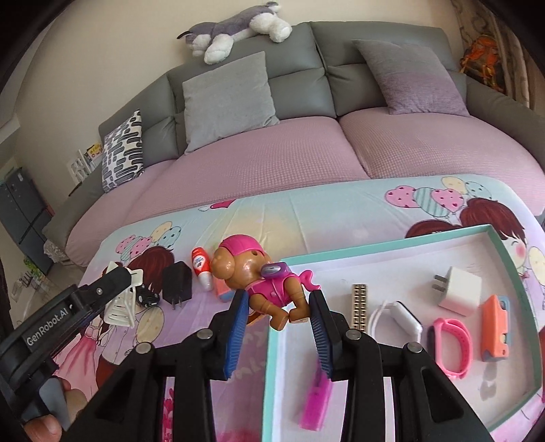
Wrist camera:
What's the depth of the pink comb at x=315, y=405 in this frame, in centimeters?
About 13.9cm
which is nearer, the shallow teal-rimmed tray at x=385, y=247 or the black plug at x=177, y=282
The shallow teal-rimmed tray
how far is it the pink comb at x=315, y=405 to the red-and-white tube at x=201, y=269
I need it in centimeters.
About 22.2cm
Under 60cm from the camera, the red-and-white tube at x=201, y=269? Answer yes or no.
Yes
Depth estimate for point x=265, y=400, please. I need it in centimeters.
About 13.7cm
